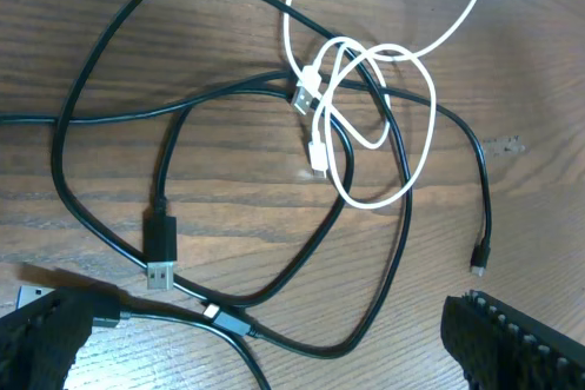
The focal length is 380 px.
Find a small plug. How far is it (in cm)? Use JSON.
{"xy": [310, 79], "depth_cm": 23.9}
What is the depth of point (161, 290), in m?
0.188
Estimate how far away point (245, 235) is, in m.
0.213
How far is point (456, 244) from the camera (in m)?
0.306
